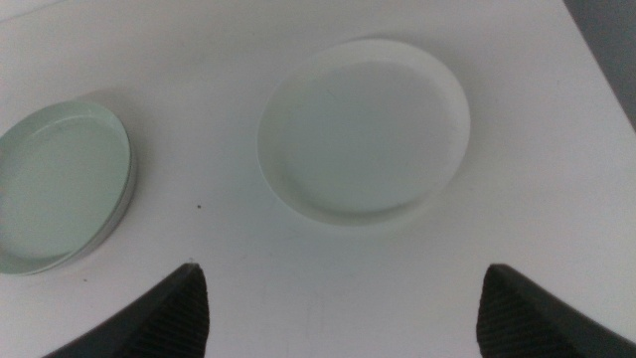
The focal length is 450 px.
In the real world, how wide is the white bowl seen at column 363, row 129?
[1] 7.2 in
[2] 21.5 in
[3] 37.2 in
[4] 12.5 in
1
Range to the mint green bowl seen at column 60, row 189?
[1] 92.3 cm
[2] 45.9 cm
2
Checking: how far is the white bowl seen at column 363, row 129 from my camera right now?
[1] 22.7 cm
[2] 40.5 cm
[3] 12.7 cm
2
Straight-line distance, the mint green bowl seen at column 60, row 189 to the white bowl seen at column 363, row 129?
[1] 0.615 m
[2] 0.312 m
2
